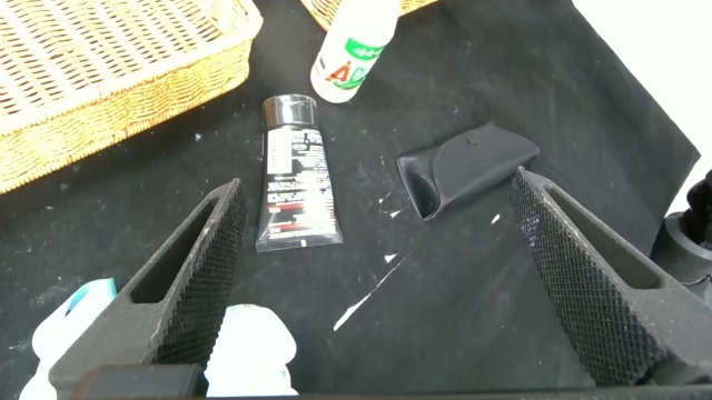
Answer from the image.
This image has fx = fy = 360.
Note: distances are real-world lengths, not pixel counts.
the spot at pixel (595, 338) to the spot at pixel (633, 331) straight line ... 1.3 cm
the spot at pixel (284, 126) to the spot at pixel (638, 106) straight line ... 63.1 cm
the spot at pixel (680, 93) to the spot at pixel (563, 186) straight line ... 37.3 cm
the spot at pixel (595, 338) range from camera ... 8.6 cm
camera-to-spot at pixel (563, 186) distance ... 46.5 cm
